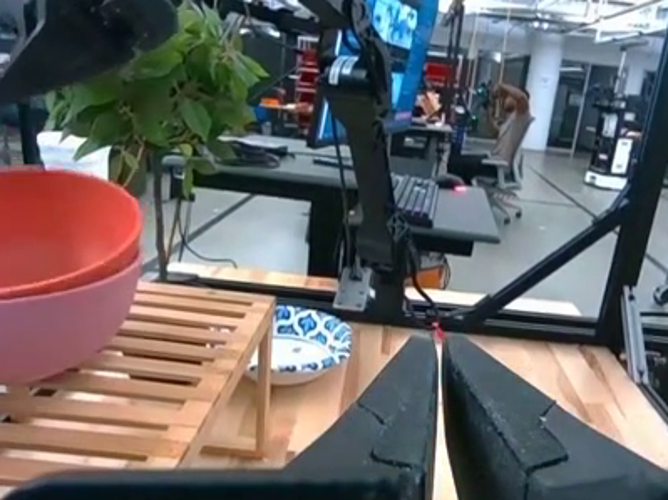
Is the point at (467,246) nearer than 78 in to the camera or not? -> yes
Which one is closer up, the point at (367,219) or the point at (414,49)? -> point at (367,219)
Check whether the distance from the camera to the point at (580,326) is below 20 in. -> no
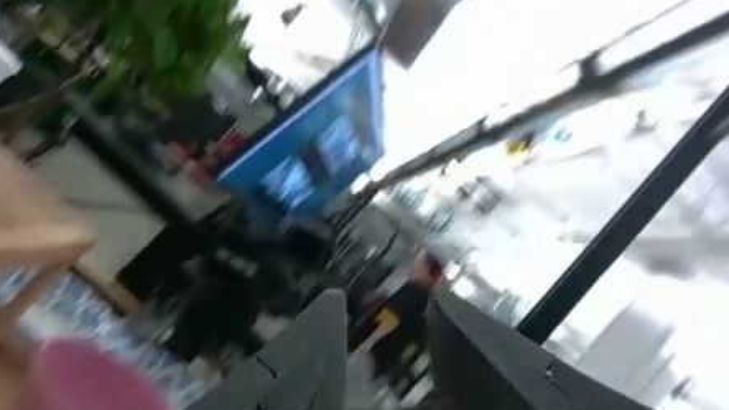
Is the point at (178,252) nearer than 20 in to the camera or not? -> no
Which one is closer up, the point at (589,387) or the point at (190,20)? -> point at (589,387)
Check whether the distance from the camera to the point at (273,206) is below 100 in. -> yes
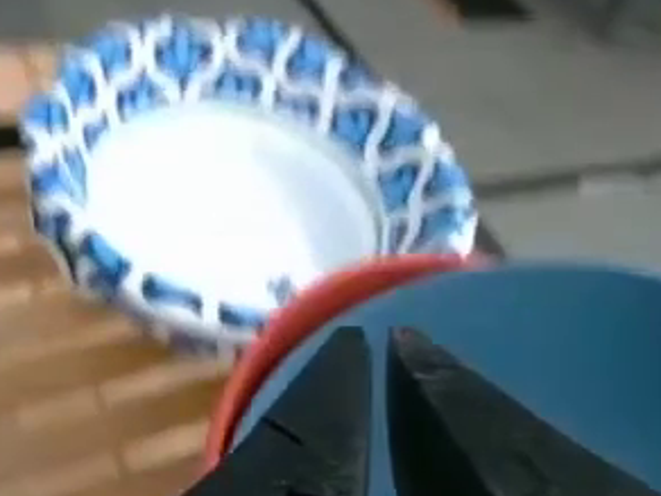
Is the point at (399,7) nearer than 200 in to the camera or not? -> yes
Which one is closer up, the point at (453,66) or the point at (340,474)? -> point at (340,474)
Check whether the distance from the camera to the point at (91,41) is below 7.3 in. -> no
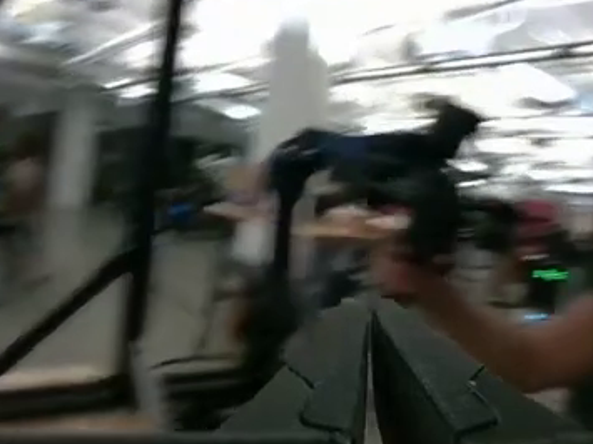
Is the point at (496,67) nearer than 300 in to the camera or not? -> yes
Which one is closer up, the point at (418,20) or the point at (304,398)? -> point at (304,398)
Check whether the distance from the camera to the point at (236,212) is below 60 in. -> no
